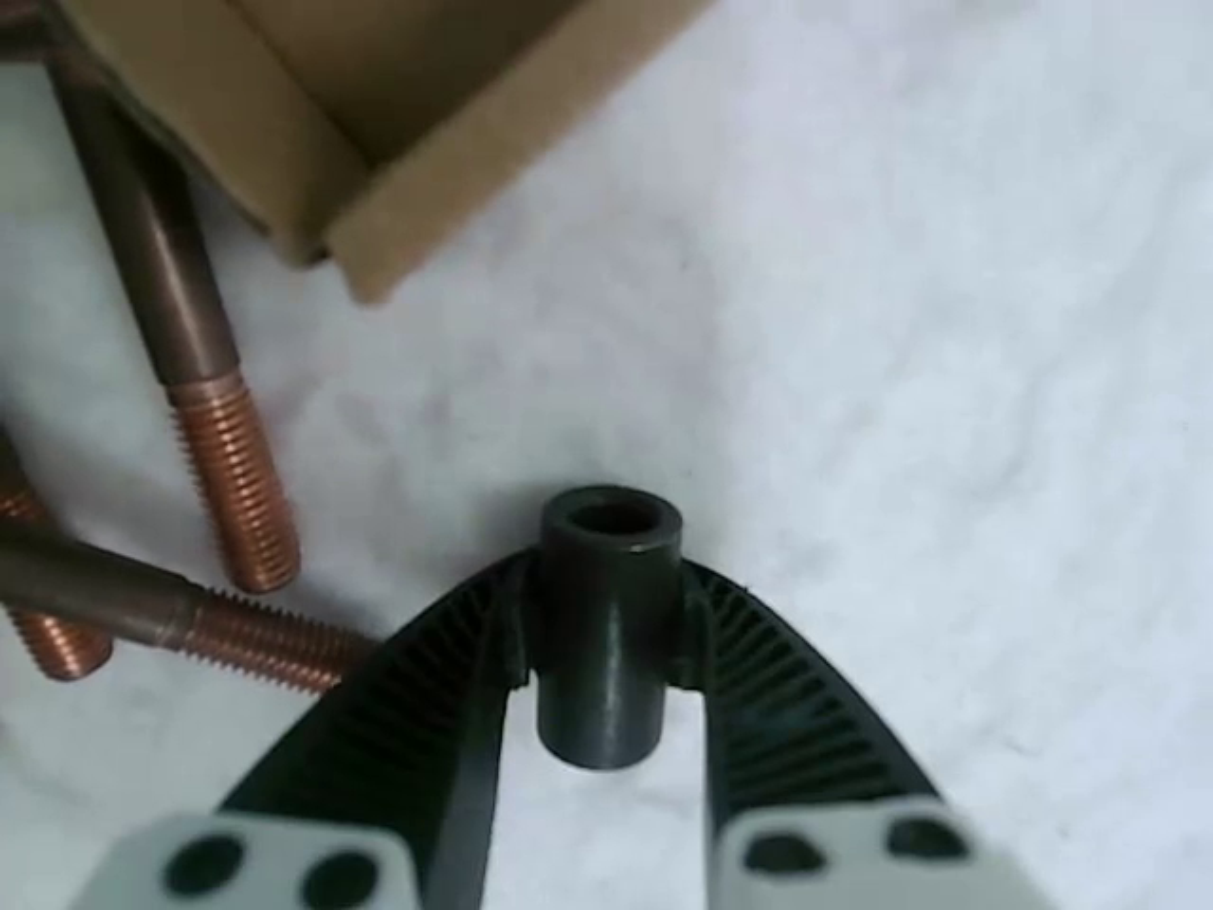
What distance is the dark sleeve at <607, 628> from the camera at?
roughly 111 mm
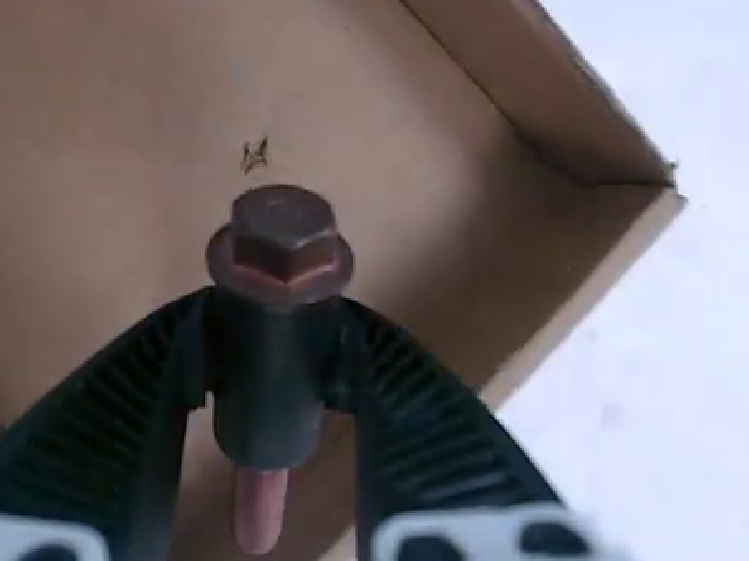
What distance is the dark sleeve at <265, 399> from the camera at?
roughly 114 mm
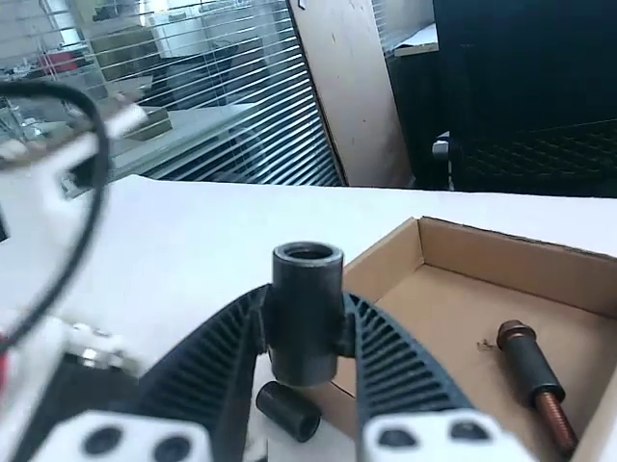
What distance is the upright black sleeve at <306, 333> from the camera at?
roughly 112 mm
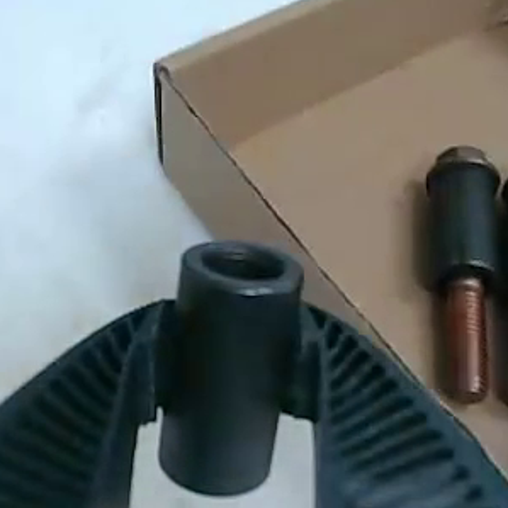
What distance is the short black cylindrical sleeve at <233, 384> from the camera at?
roughly 116 mm
